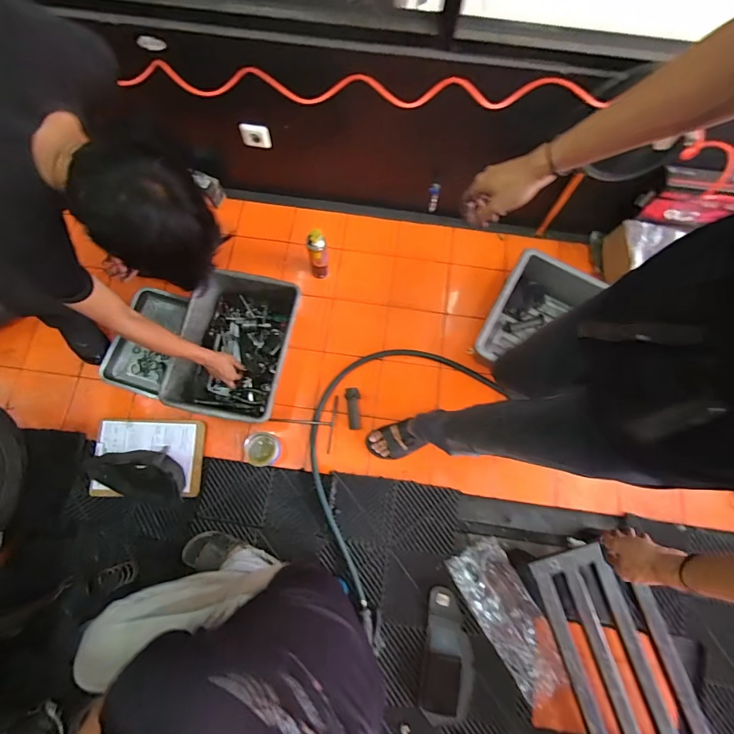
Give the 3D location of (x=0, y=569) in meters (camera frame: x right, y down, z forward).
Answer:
(-0.959, 0.530, 1.055)

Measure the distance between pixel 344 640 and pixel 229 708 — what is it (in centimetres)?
25.7

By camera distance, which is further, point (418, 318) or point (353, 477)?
point (418, 318)

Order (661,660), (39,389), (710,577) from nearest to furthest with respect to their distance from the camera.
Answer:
1. (710,577)
2. (661,660)
3. (39,389)

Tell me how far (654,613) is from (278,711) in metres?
1.162

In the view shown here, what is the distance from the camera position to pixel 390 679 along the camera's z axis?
1.081m

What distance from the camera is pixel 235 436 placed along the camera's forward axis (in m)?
1.285

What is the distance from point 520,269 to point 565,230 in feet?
1.057

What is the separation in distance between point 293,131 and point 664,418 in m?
1.233

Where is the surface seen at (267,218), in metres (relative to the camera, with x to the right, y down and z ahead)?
(-0.362, -0.537, 1.461)

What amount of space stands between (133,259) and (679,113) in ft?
2.412

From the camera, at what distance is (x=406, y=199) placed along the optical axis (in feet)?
4.633

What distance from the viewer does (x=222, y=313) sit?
4.401 feet

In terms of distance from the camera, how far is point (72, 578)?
44.42 inches

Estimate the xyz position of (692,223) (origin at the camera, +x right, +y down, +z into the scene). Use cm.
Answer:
(96.9, -42.8, 120.2)

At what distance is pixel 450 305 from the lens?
1.417 metres

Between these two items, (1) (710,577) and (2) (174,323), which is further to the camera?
(2) (174,323)

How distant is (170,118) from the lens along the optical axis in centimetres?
111.9

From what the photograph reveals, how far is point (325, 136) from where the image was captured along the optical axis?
4.053 ft

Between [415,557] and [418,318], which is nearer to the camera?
[415,557]

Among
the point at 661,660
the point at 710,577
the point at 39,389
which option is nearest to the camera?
the point at 710,577

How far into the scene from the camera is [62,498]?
1.211m

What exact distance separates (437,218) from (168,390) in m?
1.073
